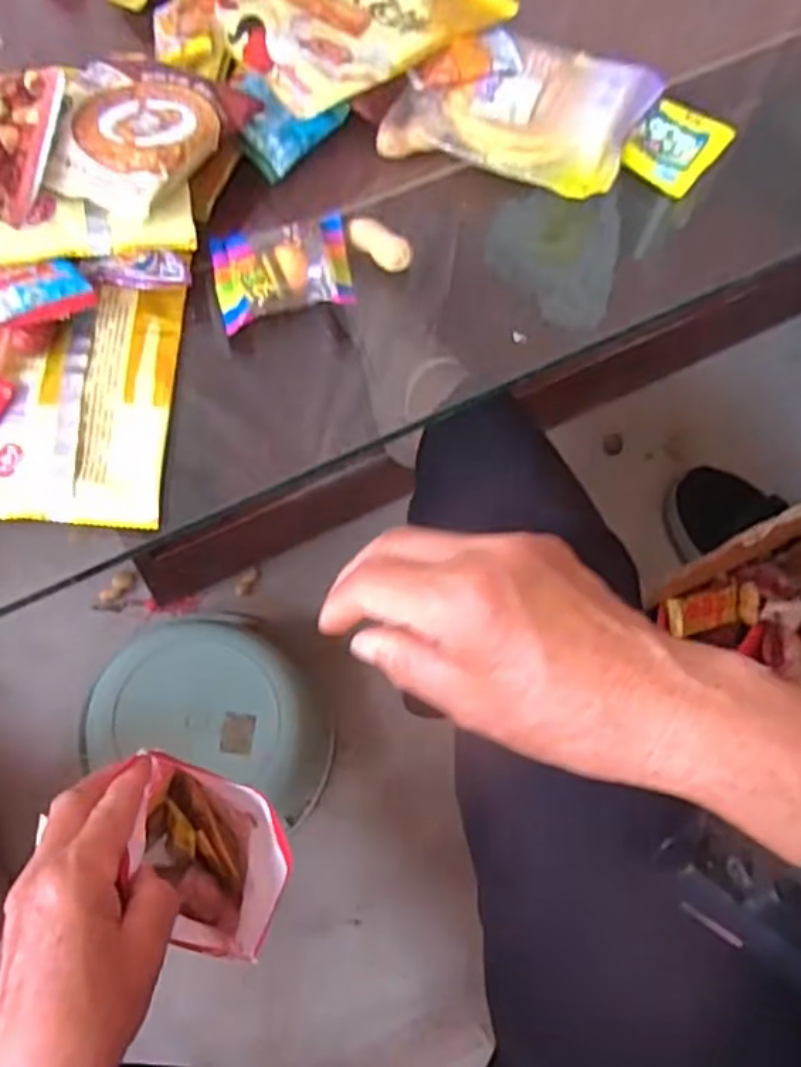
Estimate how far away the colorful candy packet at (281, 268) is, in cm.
38.0
